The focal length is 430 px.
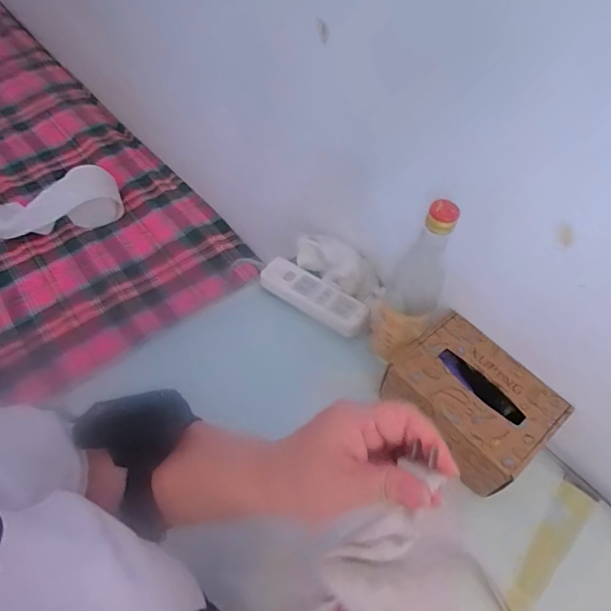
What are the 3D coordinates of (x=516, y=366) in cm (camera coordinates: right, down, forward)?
(25.8, 7.5, 50.5)

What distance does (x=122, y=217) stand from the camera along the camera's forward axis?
1.072 metres

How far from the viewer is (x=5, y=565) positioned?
0.640ft

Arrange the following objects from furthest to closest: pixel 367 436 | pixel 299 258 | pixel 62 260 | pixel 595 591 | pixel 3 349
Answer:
pixel 62 260
pixel 3 349
pixel 299 258
pixel 595 591
pixel 367 436

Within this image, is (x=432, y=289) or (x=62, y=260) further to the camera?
(x=62, y=260)

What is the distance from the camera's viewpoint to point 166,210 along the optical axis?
1.054 metres

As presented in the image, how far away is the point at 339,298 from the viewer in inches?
25.67

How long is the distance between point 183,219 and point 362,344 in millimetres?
629

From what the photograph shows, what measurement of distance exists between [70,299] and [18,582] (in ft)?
2.760

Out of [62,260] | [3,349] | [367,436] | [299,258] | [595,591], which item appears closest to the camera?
[367,436]

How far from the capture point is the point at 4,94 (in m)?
1.355

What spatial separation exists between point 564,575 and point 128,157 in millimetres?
1242

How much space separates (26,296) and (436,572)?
0.923 metres

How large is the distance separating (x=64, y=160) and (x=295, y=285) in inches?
35.20

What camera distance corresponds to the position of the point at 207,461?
0.925ft

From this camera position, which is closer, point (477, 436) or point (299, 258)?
point (477, 436)

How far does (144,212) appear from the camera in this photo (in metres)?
1.068

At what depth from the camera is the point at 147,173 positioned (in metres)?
1.135

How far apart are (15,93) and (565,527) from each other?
1.699 meters

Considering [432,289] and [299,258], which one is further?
[299,258]

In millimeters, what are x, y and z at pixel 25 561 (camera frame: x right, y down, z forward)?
(-126, 116, 199)

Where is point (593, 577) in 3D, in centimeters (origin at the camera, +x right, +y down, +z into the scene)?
(31.8, 30.0, 43.9)

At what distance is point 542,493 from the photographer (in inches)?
19.31
